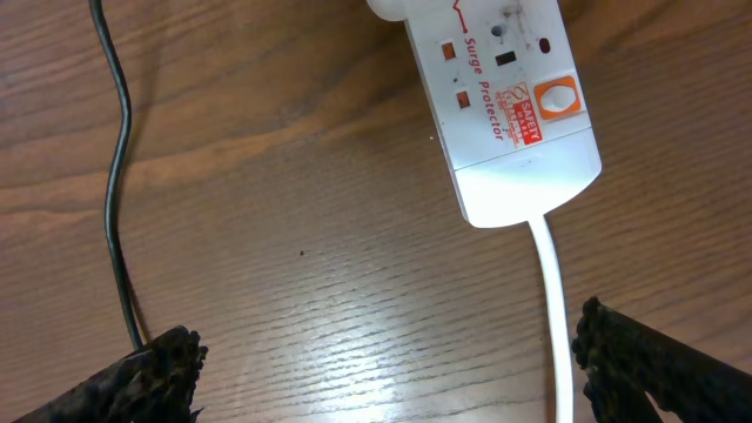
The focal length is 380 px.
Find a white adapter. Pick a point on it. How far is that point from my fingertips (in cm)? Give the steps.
Where the fingertips would meet: pixel (371, 349), depth ~ 9.5 cm
White adapter: pixel (491, 52), depth ~ 16.5 cm
Ahead = object depth - fingertip depth = 16.5 - 9.5 = 7.0 cm
Right of the fingertips ~ 5.2 cm
Down from the fingertips ~ -10.3 cm
Total distance = sqrt(ahead**2 + right**2 + down**2) = sqrt(7.0**2 + 5.2**2 + (-10.3)**2) = 13.5 cm
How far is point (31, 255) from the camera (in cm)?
22.7
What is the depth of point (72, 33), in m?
0.210
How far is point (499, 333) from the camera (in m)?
0.203
